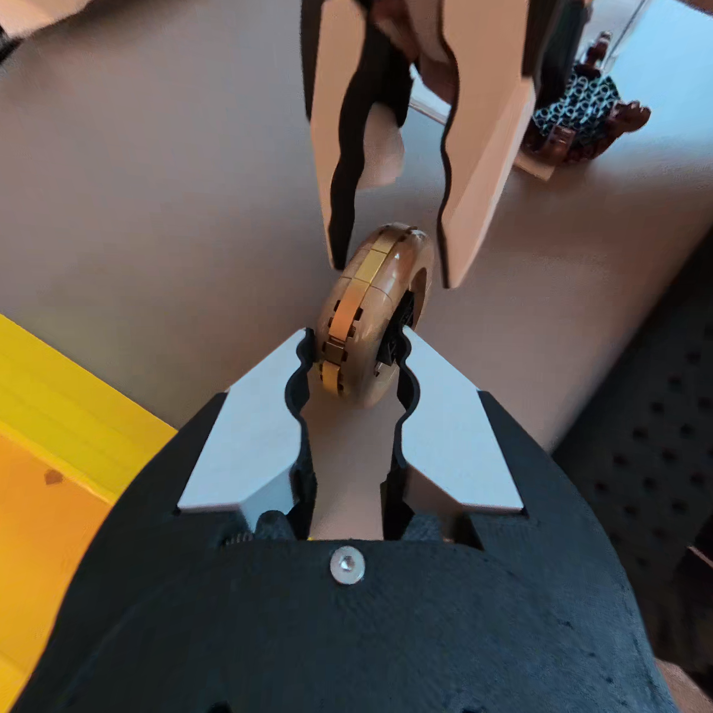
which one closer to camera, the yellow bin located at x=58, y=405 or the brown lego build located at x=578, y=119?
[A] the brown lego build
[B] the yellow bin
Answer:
B
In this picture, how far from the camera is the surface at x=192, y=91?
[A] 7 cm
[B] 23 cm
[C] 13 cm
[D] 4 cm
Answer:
B
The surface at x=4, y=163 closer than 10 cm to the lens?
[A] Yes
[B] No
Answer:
B
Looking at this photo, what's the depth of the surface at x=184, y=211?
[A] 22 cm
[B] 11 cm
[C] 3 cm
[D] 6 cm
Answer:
A
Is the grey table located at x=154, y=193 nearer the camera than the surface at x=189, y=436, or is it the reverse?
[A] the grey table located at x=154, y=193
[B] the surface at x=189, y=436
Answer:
B
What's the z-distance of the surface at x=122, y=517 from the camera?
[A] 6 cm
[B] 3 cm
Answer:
A
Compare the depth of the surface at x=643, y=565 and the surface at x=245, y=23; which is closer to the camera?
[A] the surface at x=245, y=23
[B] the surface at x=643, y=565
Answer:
B
